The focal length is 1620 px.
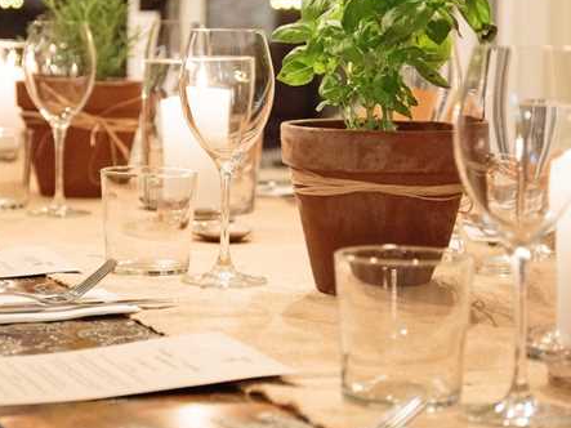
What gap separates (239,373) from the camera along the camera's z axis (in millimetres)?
1086

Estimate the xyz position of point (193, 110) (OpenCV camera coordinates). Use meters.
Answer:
(-0.09, -0.10, 1.52)

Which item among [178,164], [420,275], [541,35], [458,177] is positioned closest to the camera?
[420,275]

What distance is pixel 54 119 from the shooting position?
211cm

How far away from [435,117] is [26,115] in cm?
74

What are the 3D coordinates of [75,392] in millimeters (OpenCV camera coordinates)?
(-134, 114, 1031)

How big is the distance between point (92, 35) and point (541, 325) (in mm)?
1255

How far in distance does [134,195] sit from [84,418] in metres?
0.62

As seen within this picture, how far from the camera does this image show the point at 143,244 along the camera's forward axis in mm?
1573

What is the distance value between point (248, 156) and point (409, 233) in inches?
24.8

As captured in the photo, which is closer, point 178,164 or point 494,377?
point 494,377

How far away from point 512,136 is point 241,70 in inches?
22.8

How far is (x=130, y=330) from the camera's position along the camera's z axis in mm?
1268

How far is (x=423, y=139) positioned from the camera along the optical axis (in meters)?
1.42

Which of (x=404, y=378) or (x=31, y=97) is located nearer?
(x=404, y=378)

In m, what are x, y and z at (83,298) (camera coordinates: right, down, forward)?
(-0.17, 0.07, 1.37)

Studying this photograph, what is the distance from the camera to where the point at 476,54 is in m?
1.04

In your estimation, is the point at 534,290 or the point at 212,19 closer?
the point at 534,290

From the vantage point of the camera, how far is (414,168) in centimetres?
143

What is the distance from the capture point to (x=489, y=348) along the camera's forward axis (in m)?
1.22

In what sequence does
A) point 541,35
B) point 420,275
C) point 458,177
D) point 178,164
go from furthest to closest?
point 541,35 > point 178,164 > point 458,177 > point 420,275

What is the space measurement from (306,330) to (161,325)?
4.5 inches

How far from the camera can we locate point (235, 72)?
157cm
